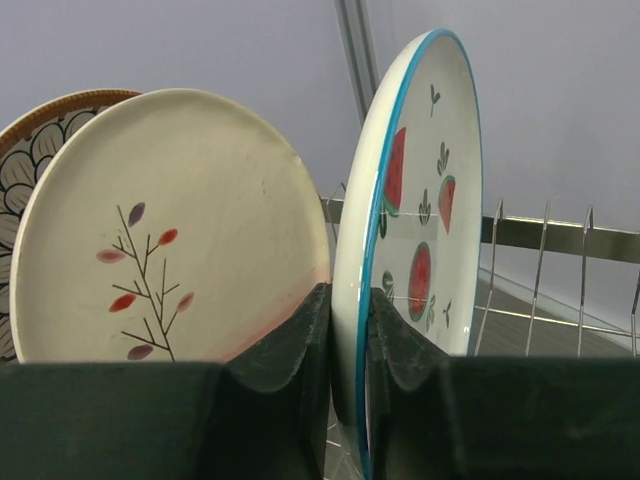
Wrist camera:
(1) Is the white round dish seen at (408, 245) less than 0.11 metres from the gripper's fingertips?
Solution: yes
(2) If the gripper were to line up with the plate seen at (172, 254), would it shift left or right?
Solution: left
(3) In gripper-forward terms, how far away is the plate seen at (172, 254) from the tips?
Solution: 2.3 inches
